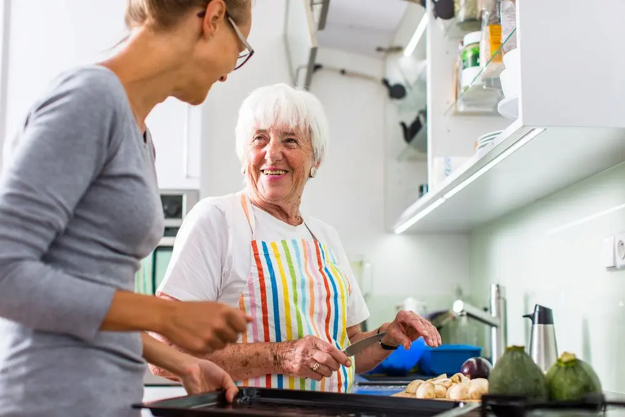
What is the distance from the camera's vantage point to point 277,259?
1.48 m

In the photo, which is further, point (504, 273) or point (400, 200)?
point (400, 200)

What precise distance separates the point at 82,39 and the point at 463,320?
193 centimetres

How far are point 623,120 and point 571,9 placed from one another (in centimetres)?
22

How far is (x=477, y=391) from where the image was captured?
1.46 m

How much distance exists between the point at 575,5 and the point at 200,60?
77 centimetres

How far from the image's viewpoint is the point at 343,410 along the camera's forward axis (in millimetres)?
936

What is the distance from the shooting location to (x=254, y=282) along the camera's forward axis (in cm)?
143

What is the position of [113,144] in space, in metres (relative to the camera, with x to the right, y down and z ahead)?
(-0.21, -0.07, 0.74)

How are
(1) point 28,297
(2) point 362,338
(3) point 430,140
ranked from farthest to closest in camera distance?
(3) point 430,140
(2) point 362,338
(1) point 28,297

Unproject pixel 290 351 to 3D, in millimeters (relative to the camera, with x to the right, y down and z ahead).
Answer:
(-40, 267, 1306)

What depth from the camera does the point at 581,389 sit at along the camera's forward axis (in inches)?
35.4

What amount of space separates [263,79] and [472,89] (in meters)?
1.39

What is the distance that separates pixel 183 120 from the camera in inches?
110

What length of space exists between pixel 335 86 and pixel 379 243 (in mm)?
725

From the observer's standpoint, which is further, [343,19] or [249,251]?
[343,19]

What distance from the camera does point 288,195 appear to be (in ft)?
5.32

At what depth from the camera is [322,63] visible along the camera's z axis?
3127 mm

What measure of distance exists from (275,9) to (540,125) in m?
2.16

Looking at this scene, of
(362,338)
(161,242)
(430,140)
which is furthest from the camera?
(161,242)

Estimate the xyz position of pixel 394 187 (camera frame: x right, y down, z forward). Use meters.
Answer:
(0.36, -0.09, 3.06)

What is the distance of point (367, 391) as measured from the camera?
80.7 inches

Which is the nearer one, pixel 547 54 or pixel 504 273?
pixel 547 54
